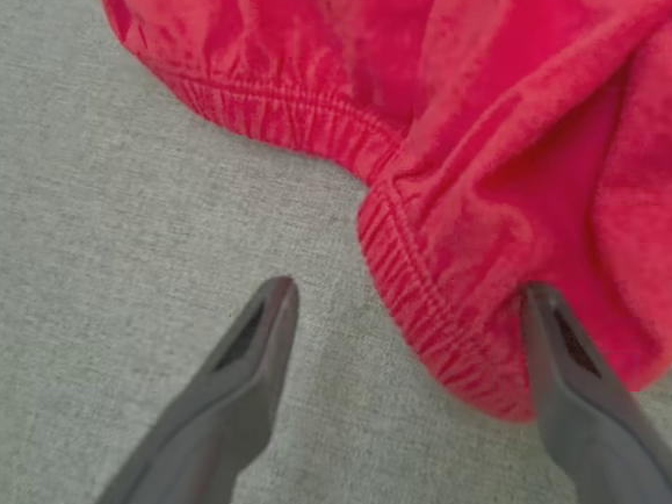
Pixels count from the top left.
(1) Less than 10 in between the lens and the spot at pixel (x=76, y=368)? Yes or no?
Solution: Yes.
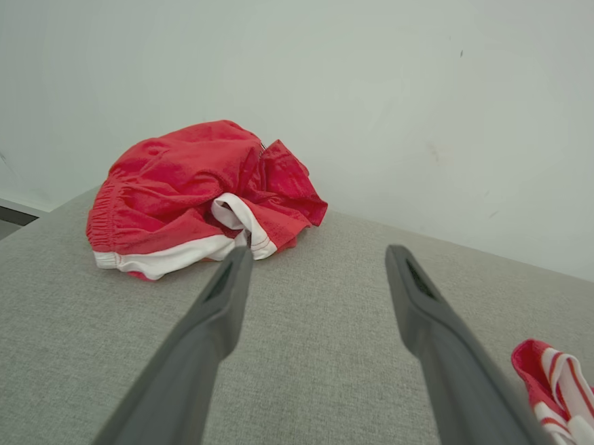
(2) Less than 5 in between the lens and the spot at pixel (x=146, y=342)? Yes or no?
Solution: No.
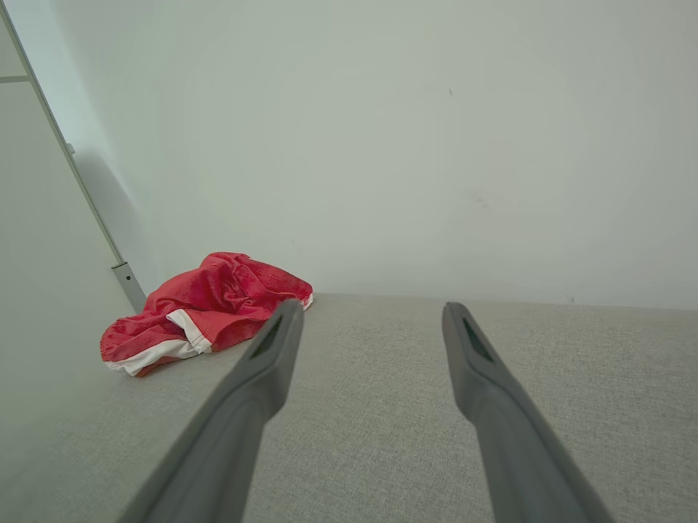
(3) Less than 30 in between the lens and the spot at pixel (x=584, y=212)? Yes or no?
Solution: Yes.
